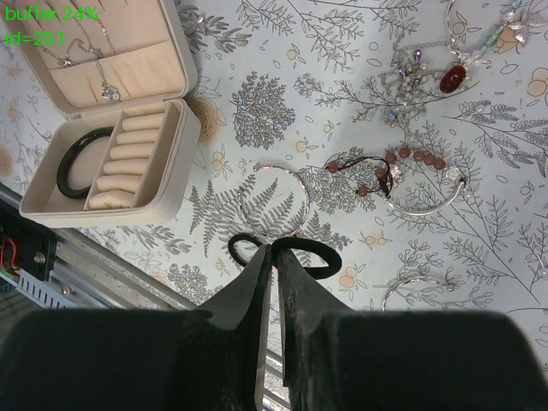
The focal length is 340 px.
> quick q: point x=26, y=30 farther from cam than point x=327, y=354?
yes
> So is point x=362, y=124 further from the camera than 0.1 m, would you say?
yes
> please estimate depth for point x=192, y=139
around 0.280 m
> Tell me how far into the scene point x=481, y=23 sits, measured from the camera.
around 0.217 m
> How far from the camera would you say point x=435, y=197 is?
around 0.251 m
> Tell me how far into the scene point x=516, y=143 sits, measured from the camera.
around 0.226 m
